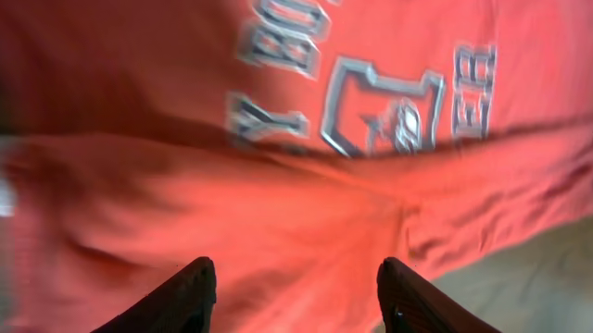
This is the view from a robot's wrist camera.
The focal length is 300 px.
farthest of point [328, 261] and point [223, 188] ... point [328, 261]
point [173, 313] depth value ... 65 mm
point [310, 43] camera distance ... 174 mm
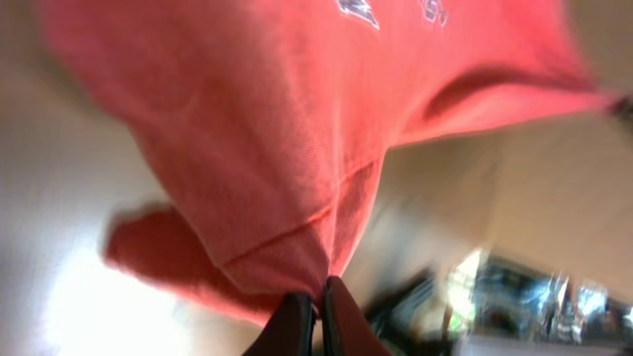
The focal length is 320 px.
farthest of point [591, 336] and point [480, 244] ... point [480, 244]
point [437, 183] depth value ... 651 mm
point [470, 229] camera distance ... 837 mm
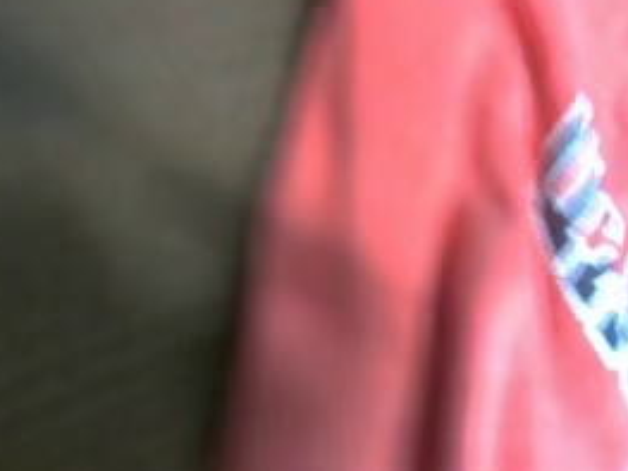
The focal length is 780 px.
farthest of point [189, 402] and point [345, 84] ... point [345, 84]
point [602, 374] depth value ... 193 mm
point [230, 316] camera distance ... 154 mm
